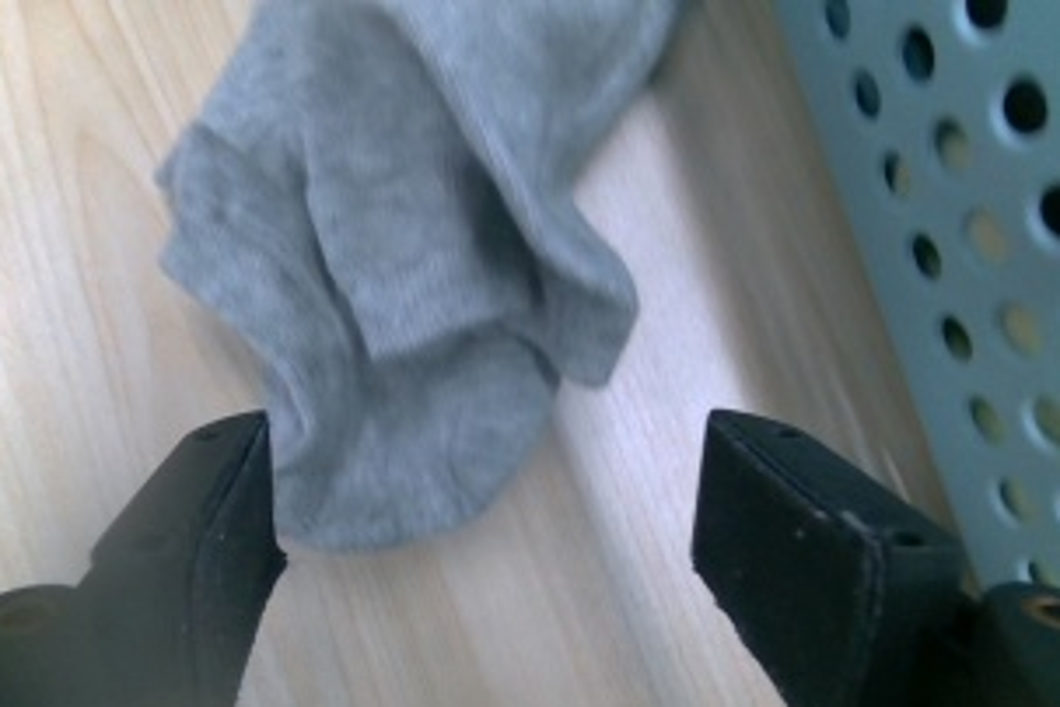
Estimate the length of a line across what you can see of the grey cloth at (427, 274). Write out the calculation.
Actual size ≈ 7.9 cm
Edge pixels: (173, 274), (627, 274)
Apparent size = 627 − 173 = 454 px
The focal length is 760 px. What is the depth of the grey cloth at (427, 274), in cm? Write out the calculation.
Depth = focal length × actual size / apparent size = 760 × 7.9 / 454 = 13.2 cm
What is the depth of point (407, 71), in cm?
13.8
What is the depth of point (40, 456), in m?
0.165
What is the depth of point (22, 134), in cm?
16.4
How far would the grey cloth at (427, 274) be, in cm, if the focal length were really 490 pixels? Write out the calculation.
Depth = focal length × actual size / apparent size = 490 × 7.9 / 454 = 8.5 cm
